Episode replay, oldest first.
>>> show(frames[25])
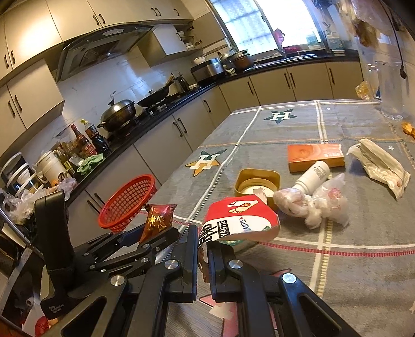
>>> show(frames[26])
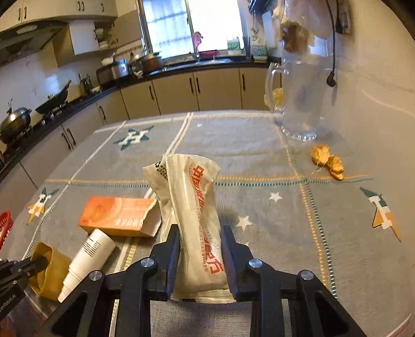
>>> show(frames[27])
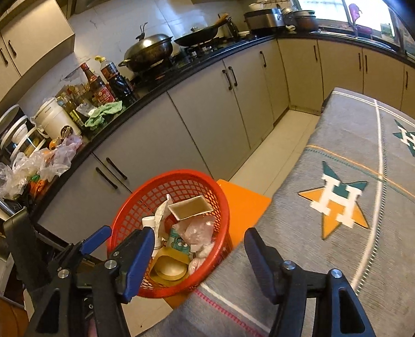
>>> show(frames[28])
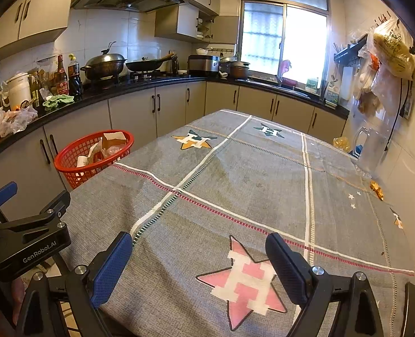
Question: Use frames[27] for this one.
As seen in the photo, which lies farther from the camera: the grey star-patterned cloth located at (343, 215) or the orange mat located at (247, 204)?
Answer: The farther one is the orange mat.

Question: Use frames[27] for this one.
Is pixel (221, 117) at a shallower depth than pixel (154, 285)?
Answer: nope

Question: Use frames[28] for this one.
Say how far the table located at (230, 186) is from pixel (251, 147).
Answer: That's roughly 17.1 centimetres.

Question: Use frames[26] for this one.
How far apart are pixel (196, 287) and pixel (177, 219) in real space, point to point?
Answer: ~4.5 centimetres

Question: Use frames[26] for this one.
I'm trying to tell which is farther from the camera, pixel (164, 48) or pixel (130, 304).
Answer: Pixel (164, 48) sits farther back.

